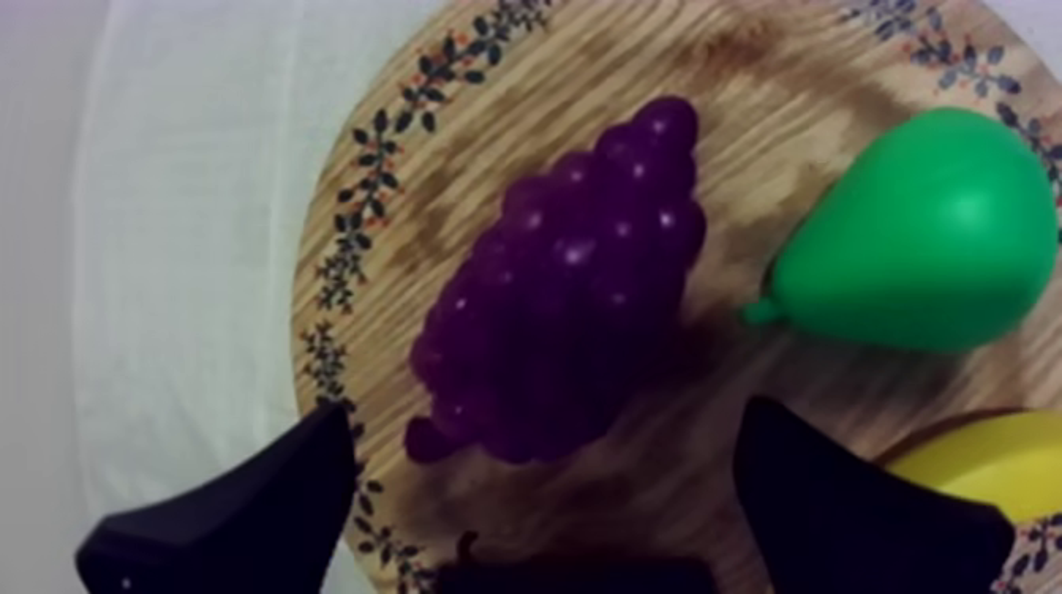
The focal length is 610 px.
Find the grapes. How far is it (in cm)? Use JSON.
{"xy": [561, 285], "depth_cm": 16.3}
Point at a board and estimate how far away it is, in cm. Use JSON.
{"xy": [760, 97], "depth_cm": 18.5}
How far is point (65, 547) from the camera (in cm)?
34.1
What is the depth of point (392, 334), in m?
0.23
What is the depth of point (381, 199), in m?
0.23
